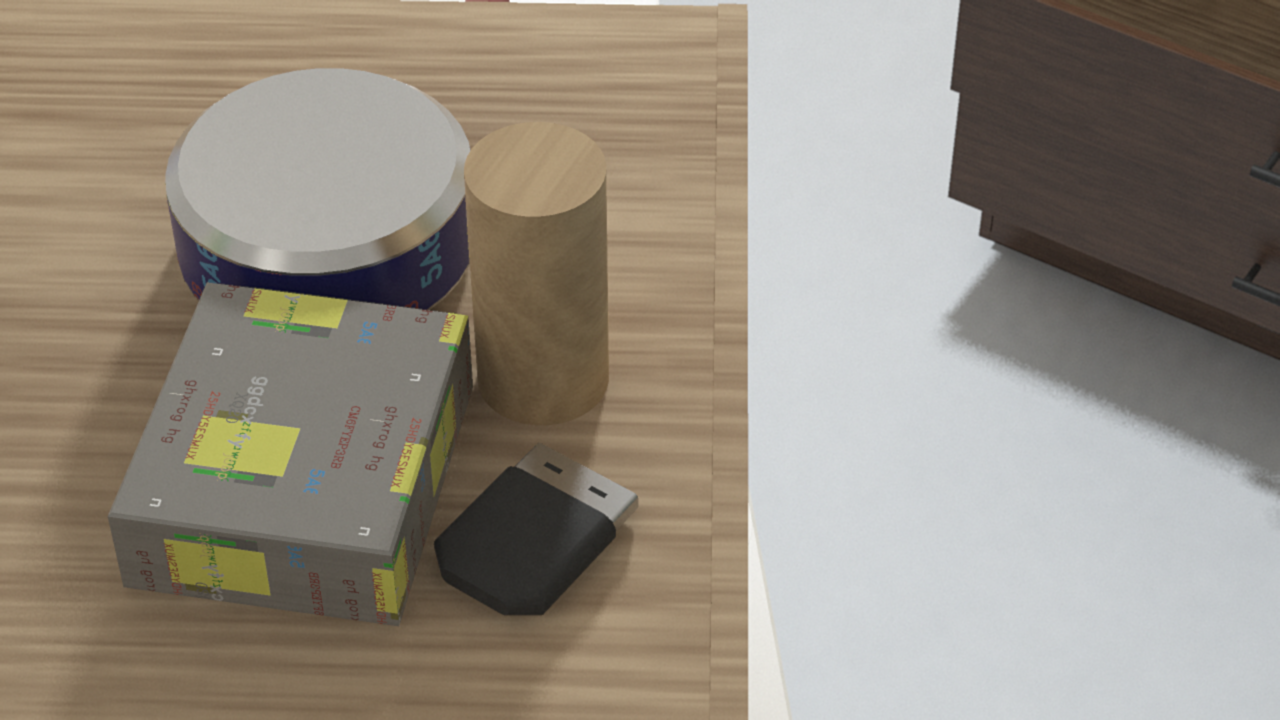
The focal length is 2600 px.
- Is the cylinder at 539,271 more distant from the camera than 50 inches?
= No
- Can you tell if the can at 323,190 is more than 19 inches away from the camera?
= Yes
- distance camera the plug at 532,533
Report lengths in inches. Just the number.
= 25.9
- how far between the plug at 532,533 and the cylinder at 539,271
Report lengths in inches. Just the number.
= 2.6
